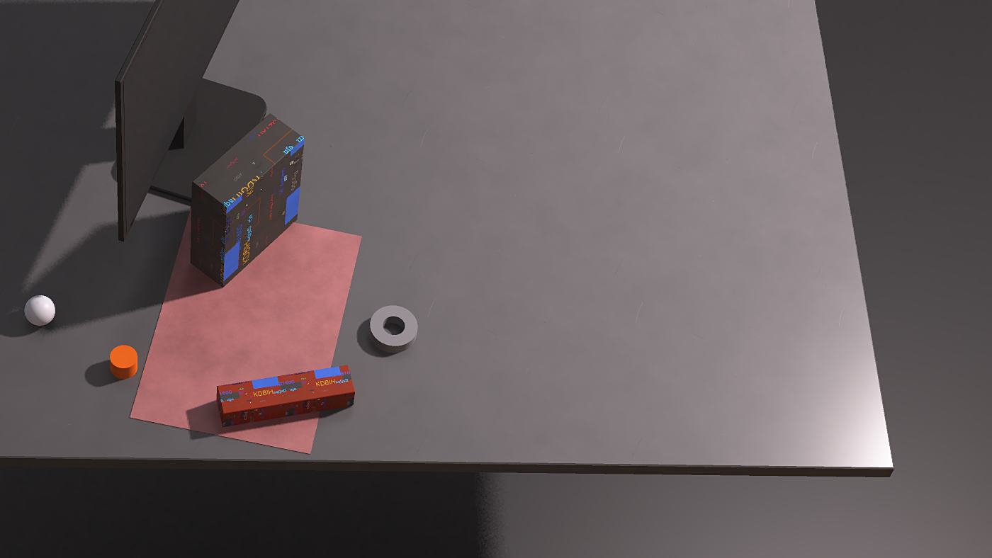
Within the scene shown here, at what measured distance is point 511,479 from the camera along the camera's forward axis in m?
4.237

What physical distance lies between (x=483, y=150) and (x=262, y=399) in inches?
22.86

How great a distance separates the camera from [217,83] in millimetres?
3473

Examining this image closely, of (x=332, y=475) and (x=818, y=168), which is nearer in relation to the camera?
(x=818, y=168)

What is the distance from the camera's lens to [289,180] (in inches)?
127.75

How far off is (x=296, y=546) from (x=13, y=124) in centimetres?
107.1

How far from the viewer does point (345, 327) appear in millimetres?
3274

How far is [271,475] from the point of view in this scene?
164.50 inches

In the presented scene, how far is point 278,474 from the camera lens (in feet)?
13.716

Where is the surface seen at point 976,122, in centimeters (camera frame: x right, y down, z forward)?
(102.9, -33.5, 485.4)

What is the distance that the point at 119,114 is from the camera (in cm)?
291.1

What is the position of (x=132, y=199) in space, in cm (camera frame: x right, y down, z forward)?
(-50.0, -11.0, 312.3)

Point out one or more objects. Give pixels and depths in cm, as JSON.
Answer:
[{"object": "box", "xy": [246, 200], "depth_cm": 315.6}]

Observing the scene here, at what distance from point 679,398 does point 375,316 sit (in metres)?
0.455

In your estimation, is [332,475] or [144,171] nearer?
[144,171]

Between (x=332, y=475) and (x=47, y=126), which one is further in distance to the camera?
(x=332, y=475)

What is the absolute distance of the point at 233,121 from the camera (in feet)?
11.276

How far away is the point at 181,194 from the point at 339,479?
99.1 cm
